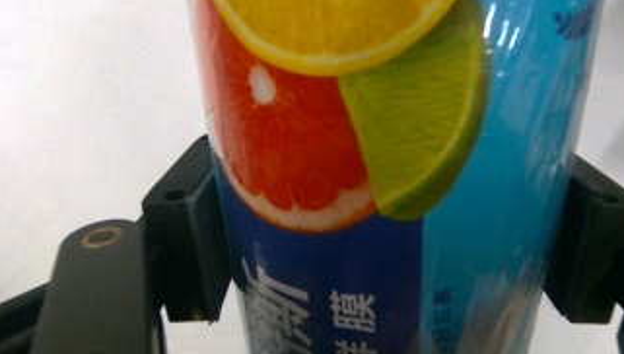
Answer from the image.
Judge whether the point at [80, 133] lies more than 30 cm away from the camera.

no

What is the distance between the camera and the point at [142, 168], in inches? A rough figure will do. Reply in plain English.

Looking through the camera, the point at [142, 168] is about 9 in away.

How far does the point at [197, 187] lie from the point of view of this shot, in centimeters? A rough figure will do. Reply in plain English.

The estimated depth of the point at [197, 187] from the camera is 8 cm.

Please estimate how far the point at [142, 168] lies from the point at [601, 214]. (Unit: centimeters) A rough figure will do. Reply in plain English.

As the crow flies, the point at [142, 168] to the point at [601, 214] is 20 cm.

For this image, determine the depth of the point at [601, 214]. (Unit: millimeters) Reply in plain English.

The point at [601, 214] has a depth from the camera of 70 mm.

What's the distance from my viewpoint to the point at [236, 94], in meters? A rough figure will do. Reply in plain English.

Looking through the camera, the point at [236, 94] is about 0.06 m away.

